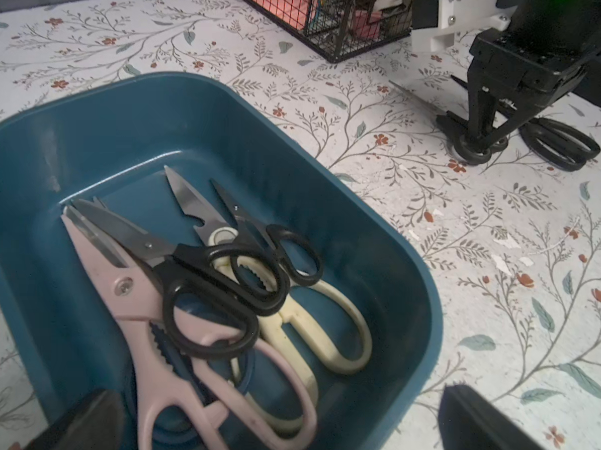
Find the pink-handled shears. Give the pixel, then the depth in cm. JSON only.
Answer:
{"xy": [129, 296], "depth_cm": 18.6}

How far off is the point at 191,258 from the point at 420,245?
17.4 cm

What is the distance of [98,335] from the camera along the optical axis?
0.186 meters

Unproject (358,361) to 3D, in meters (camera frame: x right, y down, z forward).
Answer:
(0.032, 0.073, 0.200)

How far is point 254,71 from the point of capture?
0.376 m

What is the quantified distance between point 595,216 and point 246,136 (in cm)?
32.0

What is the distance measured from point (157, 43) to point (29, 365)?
14.38 inches

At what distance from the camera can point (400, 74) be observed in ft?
1.399

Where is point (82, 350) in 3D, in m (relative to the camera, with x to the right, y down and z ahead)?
(-0.120, 0.064, 0.178)

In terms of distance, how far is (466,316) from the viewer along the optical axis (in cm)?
24.2

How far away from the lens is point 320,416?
187mm

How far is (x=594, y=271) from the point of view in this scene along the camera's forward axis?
286 millimetres

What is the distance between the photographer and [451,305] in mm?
245

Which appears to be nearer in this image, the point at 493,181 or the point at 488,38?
the point at 488,38

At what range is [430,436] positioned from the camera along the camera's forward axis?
7.67 inches

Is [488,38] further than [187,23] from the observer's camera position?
No

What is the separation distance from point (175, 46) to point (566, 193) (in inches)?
17.05

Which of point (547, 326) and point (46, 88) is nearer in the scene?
point (547, 326)
